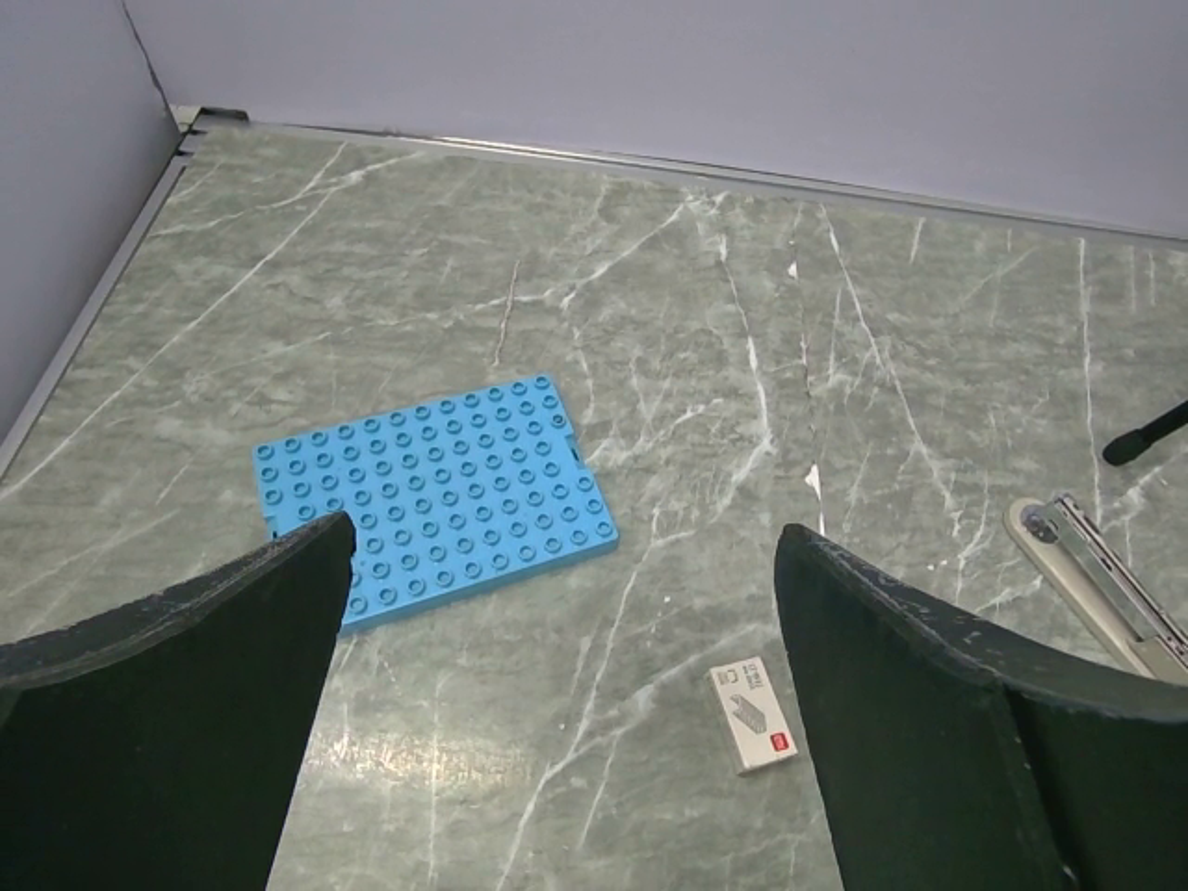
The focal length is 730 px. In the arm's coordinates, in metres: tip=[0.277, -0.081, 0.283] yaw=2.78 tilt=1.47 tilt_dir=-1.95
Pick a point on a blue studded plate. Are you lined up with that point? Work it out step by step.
Blue studded plate: pixel (468, 492)
Going straight down, the gripper lands at: (512, 773)
Offset right in the picture ≈ -0.037 m
Offset up in the picture ≈ 0.152 m
Picture right, in the arm's axes = (cos(yaw), sin(yaw)) = (cos(2.78), sin(2.78)) = (-0.935, 0.354)
Picture up, in the arm's axes = (-sin(yaw), cos(yaw)) = (-0.354, -0.935)
Move = offset right × picture right + offset up × picture up = -0.037 × (-0.935, 0.354) + 0.152 × (-0.354, -0.935) = (-0.019, -0.155) m
New position = tip + move = (0.277, -0.081) + (-0.019, -0.155) = (0.258, -0.236) m
Distance to move = √((-0.019)² + (-0.155)²) = 0.156 m
Lined up (within 0.02 m)? 0.156 ≥ 0.02, so no
